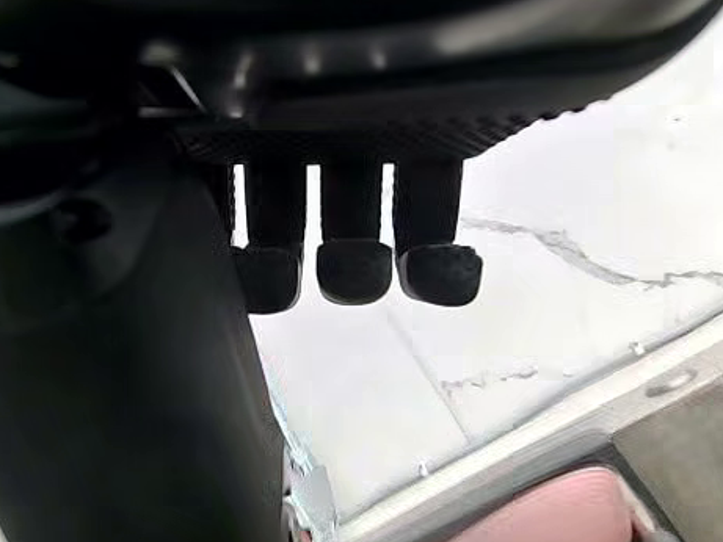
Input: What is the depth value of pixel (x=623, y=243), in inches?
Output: 16.1 in
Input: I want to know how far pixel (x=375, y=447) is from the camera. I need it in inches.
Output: 17.7 in
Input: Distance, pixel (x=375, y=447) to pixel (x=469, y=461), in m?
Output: 0.092 m
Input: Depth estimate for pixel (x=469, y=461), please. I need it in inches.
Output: 15.7 in
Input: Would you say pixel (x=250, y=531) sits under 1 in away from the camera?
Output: No
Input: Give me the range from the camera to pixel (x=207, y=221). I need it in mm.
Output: 61 mm
